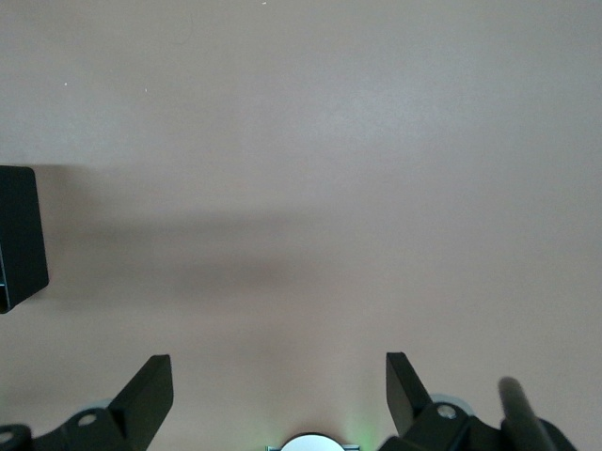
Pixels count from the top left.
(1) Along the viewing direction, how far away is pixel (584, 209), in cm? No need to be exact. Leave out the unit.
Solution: 61
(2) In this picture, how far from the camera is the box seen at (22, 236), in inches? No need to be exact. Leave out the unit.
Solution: 24
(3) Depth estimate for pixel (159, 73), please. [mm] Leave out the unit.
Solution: 607
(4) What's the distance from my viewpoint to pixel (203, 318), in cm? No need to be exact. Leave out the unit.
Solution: 69
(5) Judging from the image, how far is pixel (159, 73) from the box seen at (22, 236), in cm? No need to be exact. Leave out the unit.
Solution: 35
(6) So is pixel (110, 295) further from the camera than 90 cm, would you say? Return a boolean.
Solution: false
